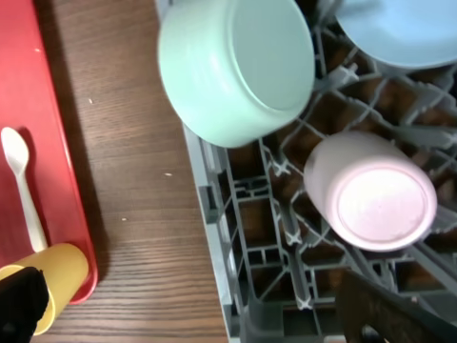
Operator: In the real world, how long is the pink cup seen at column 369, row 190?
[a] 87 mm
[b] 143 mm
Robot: [a] 87 mm
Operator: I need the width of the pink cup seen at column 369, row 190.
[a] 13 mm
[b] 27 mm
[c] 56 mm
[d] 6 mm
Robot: [c] 56 mm
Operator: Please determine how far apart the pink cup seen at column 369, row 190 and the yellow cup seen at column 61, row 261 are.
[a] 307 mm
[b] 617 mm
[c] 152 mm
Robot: [a] 307 mm
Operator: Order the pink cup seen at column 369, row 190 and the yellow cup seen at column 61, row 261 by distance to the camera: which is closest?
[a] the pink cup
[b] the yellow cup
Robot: [a] the pink cup
